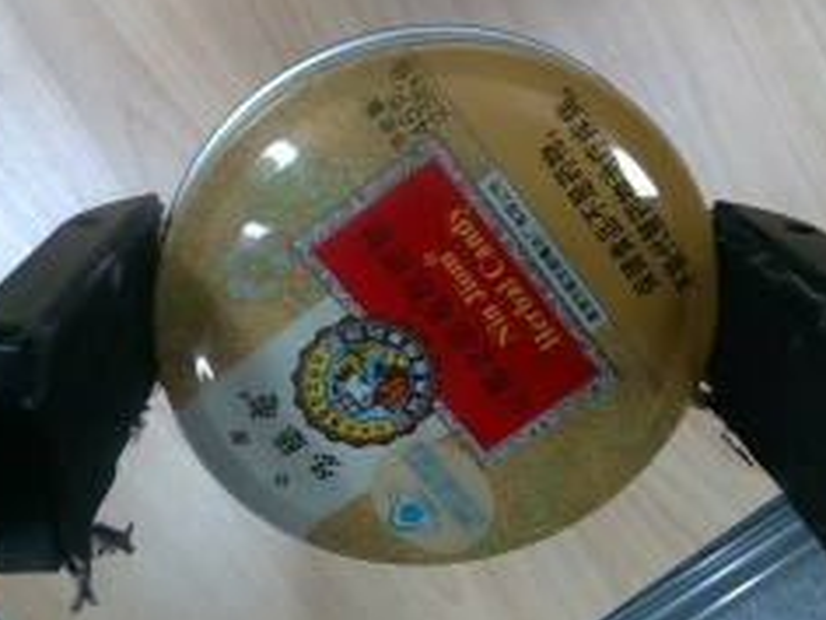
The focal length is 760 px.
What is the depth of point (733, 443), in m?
0.278
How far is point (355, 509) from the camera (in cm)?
9.2
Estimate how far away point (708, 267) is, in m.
0.089
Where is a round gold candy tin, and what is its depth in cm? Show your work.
Position in the image: (439, 285)
Endpoints: (159, 295), (715, 295)
Apparent size = 715 - 159 = 556 px
Real size ≈ 6.5 cm
Distance from the camera = focal length × real size / apparent size = 760 × 6.5 / 556 = 8.9 cm
